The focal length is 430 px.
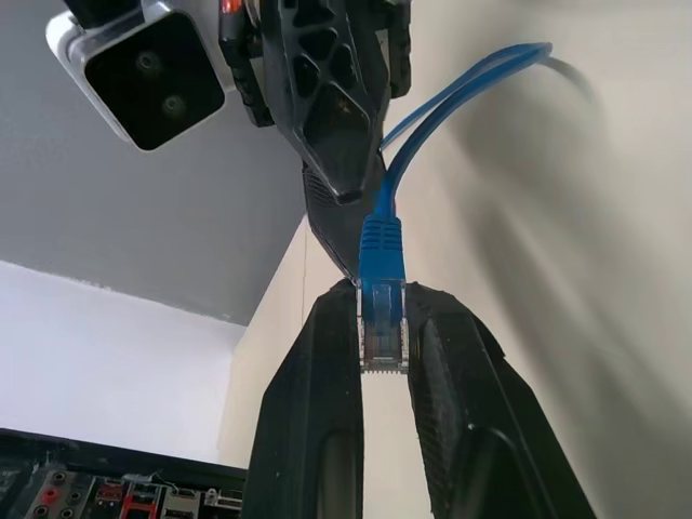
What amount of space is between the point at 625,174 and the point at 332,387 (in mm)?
147

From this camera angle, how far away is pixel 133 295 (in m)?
0.818

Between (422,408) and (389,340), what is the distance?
0.051 ft

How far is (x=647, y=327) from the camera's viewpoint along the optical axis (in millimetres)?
131

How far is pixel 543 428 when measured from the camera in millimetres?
61

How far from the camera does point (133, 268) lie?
2.586ft

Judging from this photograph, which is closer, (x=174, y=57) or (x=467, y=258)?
(x=174, y=57)

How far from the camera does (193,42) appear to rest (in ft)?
0.530

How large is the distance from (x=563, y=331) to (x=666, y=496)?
0.191ft

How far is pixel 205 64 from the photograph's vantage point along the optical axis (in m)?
0.168

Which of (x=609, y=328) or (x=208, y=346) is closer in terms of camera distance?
(x=609, y=328)

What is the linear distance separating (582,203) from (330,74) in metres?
0.123

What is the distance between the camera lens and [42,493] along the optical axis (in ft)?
0.729

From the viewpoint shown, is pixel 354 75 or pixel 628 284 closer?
pixel 354 75

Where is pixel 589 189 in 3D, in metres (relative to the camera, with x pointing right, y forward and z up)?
(0.096, 0.167, 0.029)

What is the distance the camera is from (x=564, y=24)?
0.210 m

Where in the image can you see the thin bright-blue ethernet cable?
(382,242)

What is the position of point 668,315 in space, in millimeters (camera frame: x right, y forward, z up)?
(96, 126, -16)
